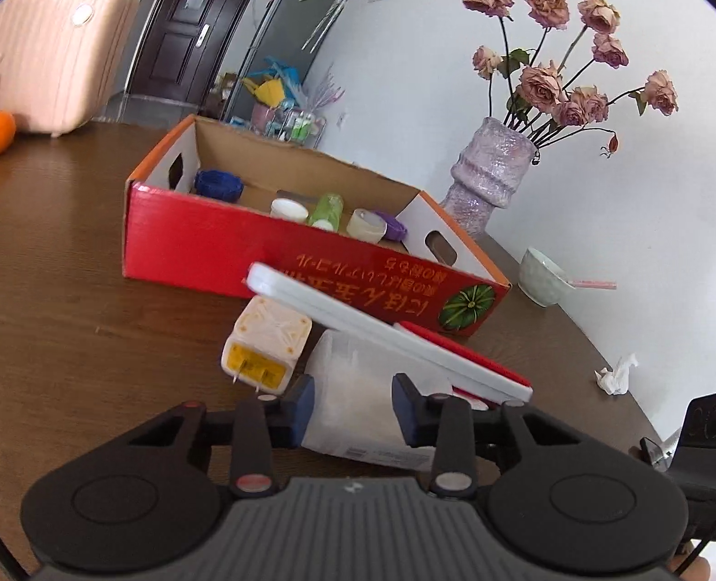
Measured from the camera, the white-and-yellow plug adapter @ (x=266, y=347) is 169 millimeters away.
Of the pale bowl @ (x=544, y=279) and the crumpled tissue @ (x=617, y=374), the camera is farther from the pale bowl.
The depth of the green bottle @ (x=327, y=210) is 362 millimeters.
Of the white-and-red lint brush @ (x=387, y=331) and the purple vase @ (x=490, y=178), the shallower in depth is the white-and-red lint brush.
